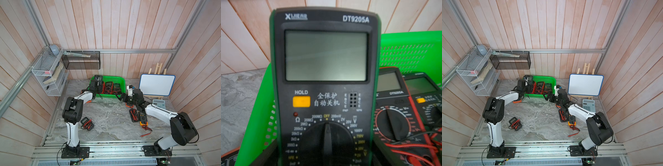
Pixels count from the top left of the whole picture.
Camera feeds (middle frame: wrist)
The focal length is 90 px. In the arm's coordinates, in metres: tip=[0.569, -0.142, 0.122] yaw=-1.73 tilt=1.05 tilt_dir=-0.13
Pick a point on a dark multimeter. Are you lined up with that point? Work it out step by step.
Dark multimeter: pixel (325, 85)
Going straight down, the gripper lands at: (326, 137)
Offset right in the image ≈ 0.002 m
Offset up in the image ≈ 0.026 m
Image right, in the arm's axes = (cos(yaw), sin(yaw)) = (cos(-1.73), sin(-1.73)) = (-0.159, -0.987)
Image up, in the arm's axes = (-sin(yaw), cos(yaw)) = (0.987, -0.159)
Move = offset right × image right + offset up × image up = 0.002 × (-0.159, -0.987) + 0.026 × (0.987, -0.159) = (0.025, -0.006) m
Target = tip + move = (0.569, -0.142) + (0.025, -0.006) = (0.594, -0.148) m
Length of the move = √(0.025² + (-0.006)²) = 0.026 m
Lined up (within 0.02 m)? 0.026 ≥ 0.02, so no
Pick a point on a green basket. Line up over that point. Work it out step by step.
Green basket: pixel (412, 37)
Going straight down, the gripper lands at: (326, 137)
Offset right in the image ≈ 0.159 m
Offset up in the image ≈ 0.151 m
Image right, in the arm's axes = (cos(yaw), sin(yaw)) = (cos(-1.73), sin(-1.73)) = (-0.159, -0.987)
Image up, in the arm's axes = (-sin(yaw), cos(yaw)) = (0.987, -0.159)
Move = offset right × image right + offset up × image up = 0.159 × (-0.159, -0.987) + 0.151 × (0.987, -0.159) = (0.124, -0.181) m
Target = tip + move = (0.569, -0.142) + (0.124, -0.181) = (0.693, -0.323) m
Length of the move = √(0.124² + (-0.181)²) = 0.219 m
Lined up already (within 0.02 m)? 0.219 ≥ 0.02, so no
